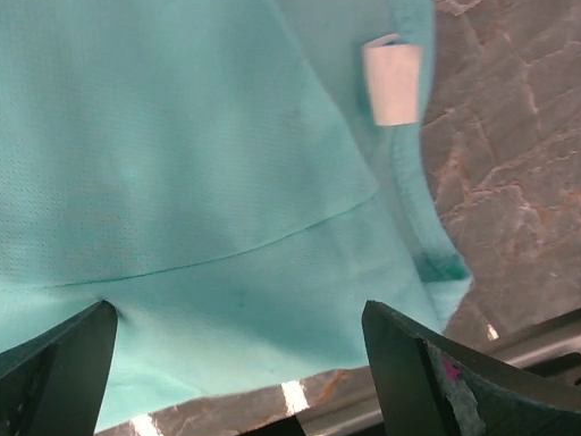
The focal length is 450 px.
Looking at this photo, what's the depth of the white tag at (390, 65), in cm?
Roughly 14.4 centimetres.
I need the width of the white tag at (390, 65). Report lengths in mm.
Roughly 17 millimetres.
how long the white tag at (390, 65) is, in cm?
Roughly 3.1 centimetres.
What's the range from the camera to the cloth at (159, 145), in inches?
Roughly 5.9 inches.
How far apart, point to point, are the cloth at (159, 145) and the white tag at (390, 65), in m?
Roughly 0.081 metres.
